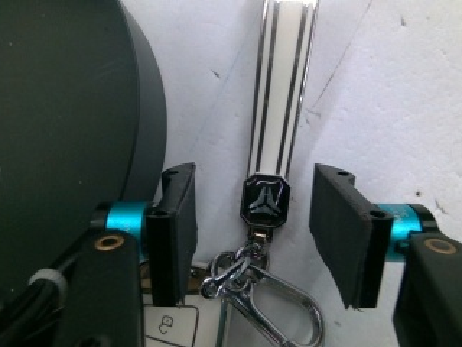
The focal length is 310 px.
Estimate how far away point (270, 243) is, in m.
0.114
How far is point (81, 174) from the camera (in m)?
0.123
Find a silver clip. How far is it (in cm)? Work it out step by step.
Position in the image: (231, 285)
Endpoints: (252, 323), (281, 280)
Size in pixels = √((281 - 252)² + (323 - 280)²) = 52 px
Real size ≈ 1.8 cm
Depth = focal length · real size / size in pixels = 310 · 1.8 / 52 = 10.7 cm
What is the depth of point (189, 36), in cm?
12.1
